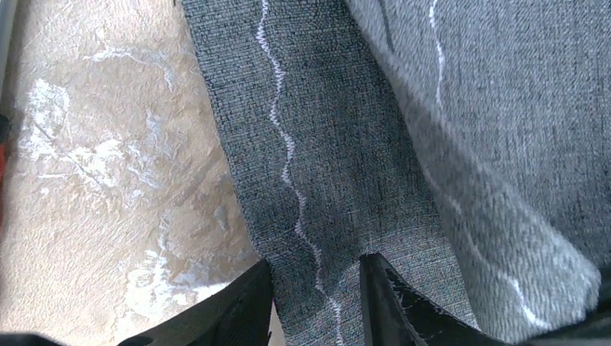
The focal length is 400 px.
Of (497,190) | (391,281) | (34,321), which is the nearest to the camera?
(497,190)

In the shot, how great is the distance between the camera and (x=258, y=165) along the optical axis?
5.19 inches

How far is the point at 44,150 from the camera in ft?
0.408

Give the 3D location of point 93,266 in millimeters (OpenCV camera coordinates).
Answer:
(-70, 31, 137)

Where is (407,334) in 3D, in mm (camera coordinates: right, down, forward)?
(20, 32, 75)

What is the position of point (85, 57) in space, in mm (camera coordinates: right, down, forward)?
(-62, -32, 120)

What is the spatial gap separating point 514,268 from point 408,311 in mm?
26

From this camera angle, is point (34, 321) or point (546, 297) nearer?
point (546, 297)

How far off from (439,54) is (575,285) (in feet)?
0.265

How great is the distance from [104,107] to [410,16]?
96 mm

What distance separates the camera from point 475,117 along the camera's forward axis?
0.135 meters

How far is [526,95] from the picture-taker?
5.36 inches

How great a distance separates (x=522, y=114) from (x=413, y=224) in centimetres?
5.6

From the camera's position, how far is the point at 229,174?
13.8 cm

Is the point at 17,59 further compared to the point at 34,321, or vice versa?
the point at 34,321

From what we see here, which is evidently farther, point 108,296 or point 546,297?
point 108,296

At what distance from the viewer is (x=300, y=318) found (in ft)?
0.477

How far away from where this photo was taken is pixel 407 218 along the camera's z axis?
0.146m

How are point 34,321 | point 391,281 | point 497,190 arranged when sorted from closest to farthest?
point 497,190
point 391,281
point 34,321

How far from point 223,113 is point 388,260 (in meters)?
0.075

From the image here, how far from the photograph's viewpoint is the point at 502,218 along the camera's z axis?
8.3cm

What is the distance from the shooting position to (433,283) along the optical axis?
0.154 metres

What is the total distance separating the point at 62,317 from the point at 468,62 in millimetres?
161
